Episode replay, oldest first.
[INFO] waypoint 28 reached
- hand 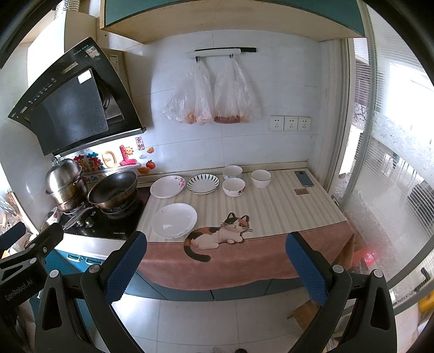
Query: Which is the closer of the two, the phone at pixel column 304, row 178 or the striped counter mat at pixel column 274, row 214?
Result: the striped counter mat
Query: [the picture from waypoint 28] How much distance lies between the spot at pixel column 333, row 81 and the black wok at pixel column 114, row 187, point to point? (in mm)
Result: 1337 millimeters
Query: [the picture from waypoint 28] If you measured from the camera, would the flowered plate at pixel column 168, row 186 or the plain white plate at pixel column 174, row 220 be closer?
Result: the plain white plate
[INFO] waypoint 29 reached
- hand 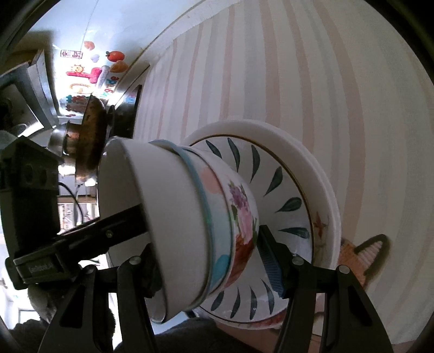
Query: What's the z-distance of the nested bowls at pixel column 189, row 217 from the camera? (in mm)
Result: 74 millimeters
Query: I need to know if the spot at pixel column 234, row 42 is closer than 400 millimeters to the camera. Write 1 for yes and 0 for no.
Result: 1
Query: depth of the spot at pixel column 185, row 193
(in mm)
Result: 78 millimeters
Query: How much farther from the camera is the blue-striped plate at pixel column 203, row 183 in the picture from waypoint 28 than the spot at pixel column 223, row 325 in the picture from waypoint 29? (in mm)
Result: 763 millimeters
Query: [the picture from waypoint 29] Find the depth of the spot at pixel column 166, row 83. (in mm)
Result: 280 millimeters
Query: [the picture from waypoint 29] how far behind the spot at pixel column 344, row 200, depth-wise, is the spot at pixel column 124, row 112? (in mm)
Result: 353 millimeters
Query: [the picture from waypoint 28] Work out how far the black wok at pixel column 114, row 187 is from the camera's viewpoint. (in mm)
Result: 820 millimeters
